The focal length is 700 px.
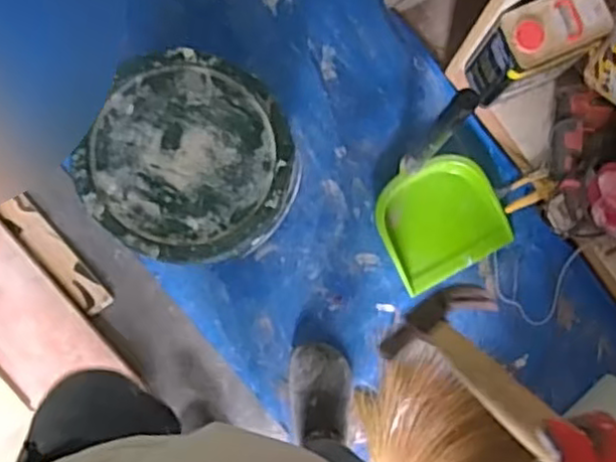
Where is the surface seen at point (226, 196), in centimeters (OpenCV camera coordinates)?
(-11.4, -4.9, 105.2)

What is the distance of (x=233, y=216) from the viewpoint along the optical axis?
3.445 feet

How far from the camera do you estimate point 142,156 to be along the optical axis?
3.477 feet

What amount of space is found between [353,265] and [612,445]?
2.854 feet

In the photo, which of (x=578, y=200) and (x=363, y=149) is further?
(x=363, y=149)

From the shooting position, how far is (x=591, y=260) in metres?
1.270

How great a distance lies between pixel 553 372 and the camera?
1339 mm

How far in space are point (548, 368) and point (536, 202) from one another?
0.341 m

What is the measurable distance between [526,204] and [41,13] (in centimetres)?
97.1

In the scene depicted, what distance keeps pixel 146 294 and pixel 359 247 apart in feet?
1.341

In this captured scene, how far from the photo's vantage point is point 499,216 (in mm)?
1323

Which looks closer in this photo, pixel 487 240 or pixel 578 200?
pixel 578 200

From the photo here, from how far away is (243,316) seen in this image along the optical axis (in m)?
1.360

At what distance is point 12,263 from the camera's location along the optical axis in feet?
4.306

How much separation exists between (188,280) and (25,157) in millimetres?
373

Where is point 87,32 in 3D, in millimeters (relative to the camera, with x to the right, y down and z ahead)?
(-405, -370, 1396)

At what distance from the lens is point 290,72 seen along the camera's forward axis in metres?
1.399

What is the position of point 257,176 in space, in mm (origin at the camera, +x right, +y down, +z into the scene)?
(-70, -79, 1051)

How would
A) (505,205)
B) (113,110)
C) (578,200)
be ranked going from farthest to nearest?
(505,205), (578,200), (113,110)

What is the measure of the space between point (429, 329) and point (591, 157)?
0.654 metres

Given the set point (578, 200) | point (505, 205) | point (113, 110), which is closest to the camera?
point (113, 110)

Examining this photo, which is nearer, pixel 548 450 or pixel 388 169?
pixel 548 450

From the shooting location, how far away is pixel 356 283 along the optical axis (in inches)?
53.51
